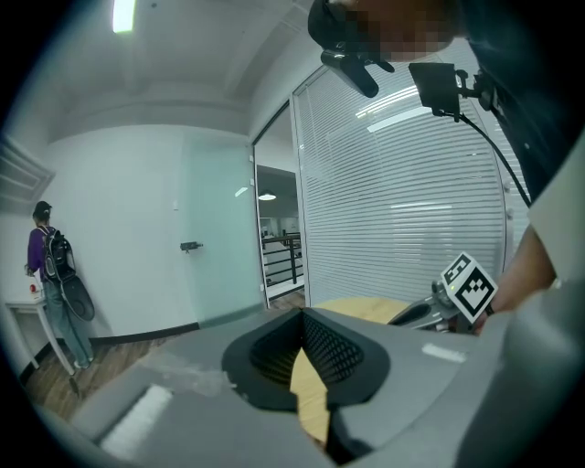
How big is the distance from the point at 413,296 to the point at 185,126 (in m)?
2.563

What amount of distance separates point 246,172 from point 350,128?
4.488 ft

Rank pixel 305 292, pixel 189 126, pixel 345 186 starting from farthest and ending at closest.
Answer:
pixel 189 126 > pixel 305 292 > pixel 345 186

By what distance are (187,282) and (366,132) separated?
194.2 cm

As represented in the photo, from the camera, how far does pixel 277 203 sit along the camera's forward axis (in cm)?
244.3

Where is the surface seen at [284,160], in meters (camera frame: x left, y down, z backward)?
(0.192, -1.273, -2.208)

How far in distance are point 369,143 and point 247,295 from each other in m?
1.877

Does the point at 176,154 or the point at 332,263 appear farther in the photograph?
the point at 176,154

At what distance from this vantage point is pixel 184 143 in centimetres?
115.9

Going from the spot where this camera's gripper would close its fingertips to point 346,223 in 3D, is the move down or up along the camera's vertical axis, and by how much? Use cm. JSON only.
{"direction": "up", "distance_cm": 11.3}

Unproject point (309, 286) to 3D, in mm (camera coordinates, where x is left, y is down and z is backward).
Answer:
(-103, 400, -1004)

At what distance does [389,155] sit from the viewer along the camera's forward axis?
0.531 metres

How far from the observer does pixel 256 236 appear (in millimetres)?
1701

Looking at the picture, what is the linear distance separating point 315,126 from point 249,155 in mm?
1145

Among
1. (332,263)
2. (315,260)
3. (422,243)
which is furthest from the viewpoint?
(315,260)

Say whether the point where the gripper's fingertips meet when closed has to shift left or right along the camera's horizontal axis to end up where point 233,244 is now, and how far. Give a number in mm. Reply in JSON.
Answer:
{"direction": "left", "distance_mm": 732}

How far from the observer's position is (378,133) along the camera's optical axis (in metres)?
0.545

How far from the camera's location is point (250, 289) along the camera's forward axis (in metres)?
1.624

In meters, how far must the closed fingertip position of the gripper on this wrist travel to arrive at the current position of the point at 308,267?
0.910

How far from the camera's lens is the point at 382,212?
600mm

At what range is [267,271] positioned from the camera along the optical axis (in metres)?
2.157

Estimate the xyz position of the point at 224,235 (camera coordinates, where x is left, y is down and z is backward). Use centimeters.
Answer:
(80.9, 1.6, -145.8)

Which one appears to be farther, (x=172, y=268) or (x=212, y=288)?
(x=212, y=288)

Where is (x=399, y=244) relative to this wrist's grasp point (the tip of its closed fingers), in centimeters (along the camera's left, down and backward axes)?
(-47.2, -0.5, -43.8)

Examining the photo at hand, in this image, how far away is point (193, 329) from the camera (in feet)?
3.787

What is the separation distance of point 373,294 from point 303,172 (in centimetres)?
90.8

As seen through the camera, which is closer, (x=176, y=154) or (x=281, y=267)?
(x=176, y=154)
